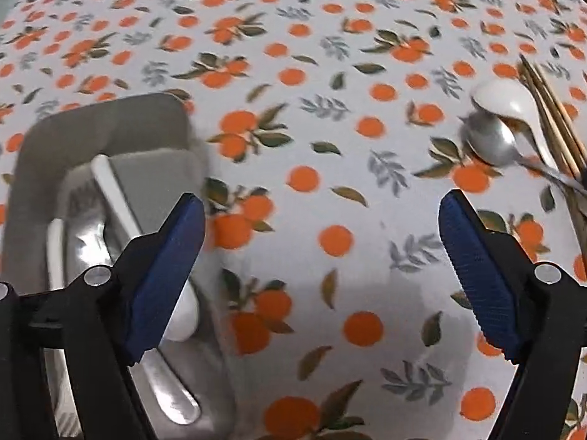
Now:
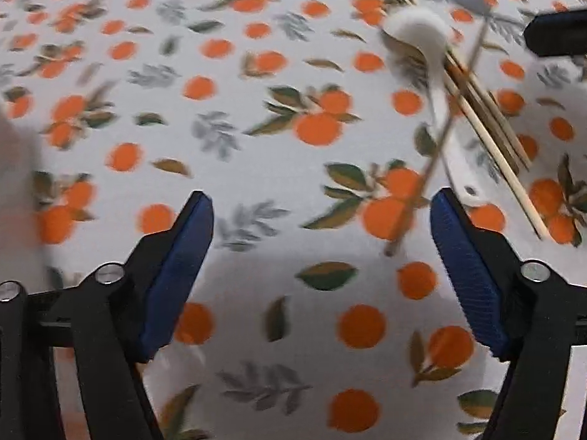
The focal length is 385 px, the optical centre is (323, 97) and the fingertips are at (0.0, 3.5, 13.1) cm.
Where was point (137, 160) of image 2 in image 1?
[316, 184]
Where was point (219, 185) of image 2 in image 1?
[392, 217]
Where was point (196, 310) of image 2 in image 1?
[370, 317]
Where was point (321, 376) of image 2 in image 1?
[460, 376]
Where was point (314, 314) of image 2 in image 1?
[461, 327]
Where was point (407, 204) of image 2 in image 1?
[533, 250]
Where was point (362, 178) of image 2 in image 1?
[503, 225]
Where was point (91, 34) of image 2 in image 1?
[254, 52]
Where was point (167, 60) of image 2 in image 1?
[337, 95]
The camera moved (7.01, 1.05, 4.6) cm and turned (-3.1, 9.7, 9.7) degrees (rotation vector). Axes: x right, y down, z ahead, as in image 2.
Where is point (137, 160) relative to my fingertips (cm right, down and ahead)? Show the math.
Same point in image 1: (316, 184)
Lens distortion: too large to triangulate
Depth ≈ 20.4 cm
Right of the camera ≈ -10.8 cm
Down from the camera ≈ 3.7 cm
Offset = (right, down, depth) - fingertips = (-10.8, 3.7, 20.4) - (0.0, 3.5, 13.1) = (-10.8, 0.2, 7.3) cm
Between the fingers? no
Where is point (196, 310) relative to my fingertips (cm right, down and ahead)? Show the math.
Same point in image 1: (370, 317)
Lens distortion: too large to triangulate
Depth ≈ 15.0 cm
Right of the camera ≈ -5.8 cm
Down from the camera ≈ 9.7 cm
Offset = (right, down, depth) - fingertips = (-5.8, 9.7, 15.0) - (0.0, 3.5, 13.1) = (-5.8, 6.2, 1.9) cm
Between the fingers? no
